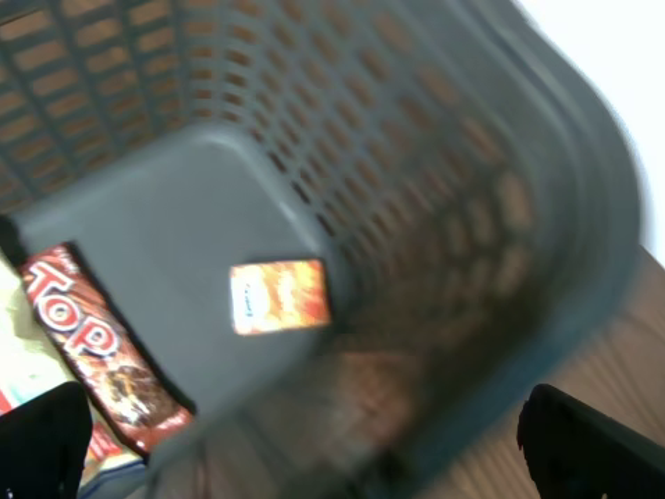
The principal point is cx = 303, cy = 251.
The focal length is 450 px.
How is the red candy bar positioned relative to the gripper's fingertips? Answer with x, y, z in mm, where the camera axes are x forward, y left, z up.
(236, 117, -85)
